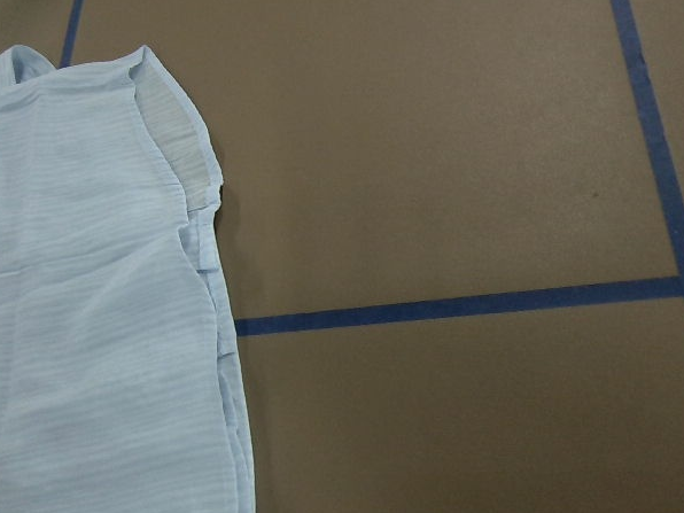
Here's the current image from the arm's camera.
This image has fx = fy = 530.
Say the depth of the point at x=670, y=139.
It's 26.8 cm away.

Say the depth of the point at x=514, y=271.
It's 26.9 cm away.

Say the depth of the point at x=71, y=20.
It's 44.3 cm away.

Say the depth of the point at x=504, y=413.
It's 24.8 cm away.

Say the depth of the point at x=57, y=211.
It's 37.5 cm away.

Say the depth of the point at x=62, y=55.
It's 43.2 cm away.

